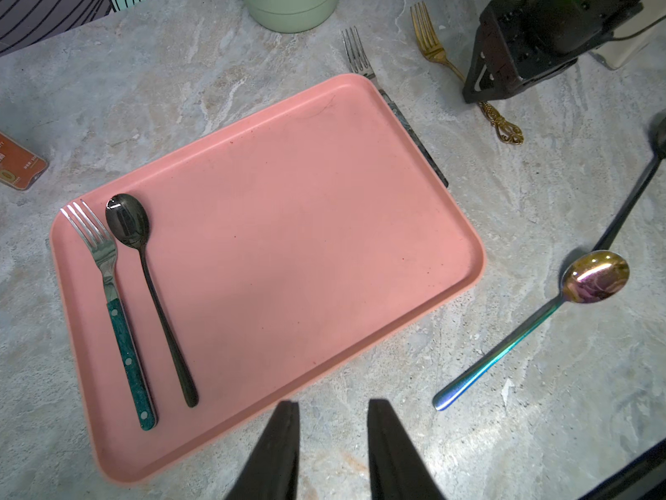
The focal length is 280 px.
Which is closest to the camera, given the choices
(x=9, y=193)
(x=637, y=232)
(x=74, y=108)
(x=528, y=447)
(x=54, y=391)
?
(x=528, y=447)

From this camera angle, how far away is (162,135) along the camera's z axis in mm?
335

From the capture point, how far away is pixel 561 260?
0.28m

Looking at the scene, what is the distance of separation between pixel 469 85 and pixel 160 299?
379 millimetres

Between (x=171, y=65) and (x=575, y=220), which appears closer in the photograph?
(x=575, y=220)

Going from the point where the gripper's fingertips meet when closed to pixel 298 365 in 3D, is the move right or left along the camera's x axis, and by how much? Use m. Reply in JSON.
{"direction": "left", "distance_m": 0.031}

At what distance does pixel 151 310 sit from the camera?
0.892 ft

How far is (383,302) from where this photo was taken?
0.27 metres

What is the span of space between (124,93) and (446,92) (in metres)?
0.40

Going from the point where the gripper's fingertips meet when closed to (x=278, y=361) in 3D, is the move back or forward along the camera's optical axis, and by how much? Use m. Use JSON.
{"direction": "forward", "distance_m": 0.159}

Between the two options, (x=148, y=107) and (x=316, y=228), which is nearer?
(x=316, y=228)

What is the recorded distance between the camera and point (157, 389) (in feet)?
0.82

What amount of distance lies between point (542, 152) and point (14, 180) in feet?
1.91

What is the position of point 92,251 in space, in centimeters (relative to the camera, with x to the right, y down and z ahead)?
(-24.8, 0.2, 28.9)

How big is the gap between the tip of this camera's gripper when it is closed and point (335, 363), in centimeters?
15.4

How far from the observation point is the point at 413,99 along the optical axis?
1.116 feet

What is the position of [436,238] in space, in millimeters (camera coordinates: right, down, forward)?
(106, -10, 285)

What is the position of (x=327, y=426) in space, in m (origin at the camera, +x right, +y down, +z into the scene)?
(-0.005, 0.142, 0.240)

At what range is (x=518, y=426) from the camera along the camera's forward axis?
0.778 feet

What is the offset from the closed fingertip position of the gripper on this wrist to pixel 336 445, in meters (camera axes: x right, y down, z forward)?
(0.003, 0.104, 0.140)

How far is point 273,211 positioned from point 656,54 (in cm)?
50.7

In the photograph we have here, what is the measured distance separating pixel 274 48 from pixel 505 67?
0.28 metres

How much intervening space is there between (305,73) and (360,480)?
41.0 centimetres

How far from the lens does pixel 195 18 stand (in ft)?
1.28

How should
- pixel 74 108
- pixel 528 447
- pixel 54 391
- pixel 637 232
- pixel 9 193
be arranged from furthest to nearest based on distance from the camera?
pixel 74 108
pixel 9 193
pixel 637 232
pixel 54 391
pixel 528 447

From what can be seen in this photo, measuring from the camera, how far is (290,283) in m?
0.27

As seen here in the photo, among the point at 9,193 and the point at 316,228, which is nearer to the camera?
the point at 316,228
